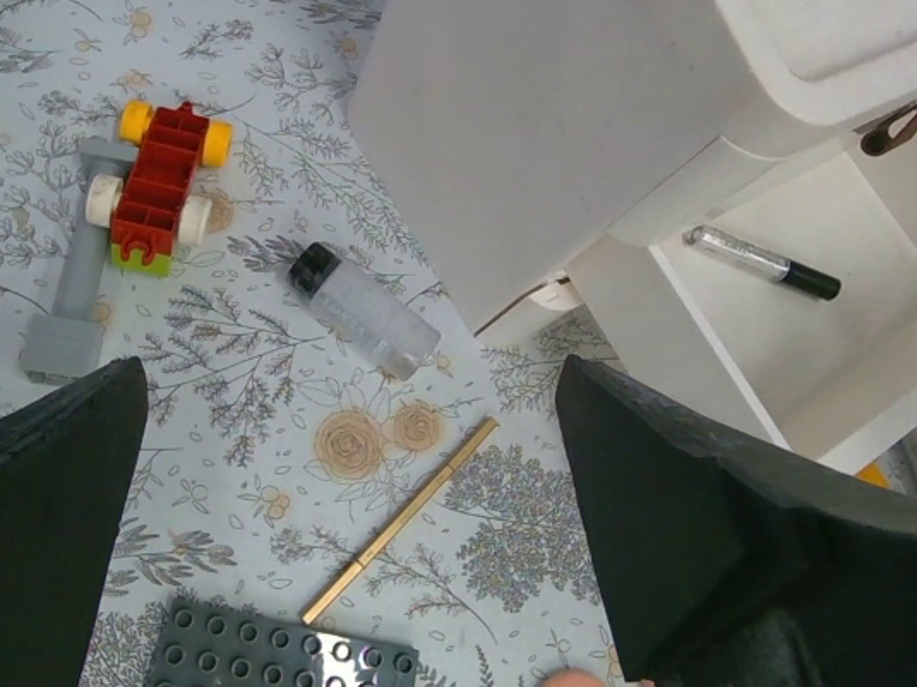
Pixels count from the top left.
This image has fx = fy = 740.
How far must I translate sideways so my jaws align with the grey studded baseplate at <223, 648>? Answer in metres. left 0.065 metres
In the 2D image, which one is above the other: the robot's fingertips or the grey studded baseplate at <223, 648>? the robot's fingertips
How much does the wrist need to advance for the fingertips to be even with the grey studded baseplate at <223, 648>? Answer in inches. 0.4 inches
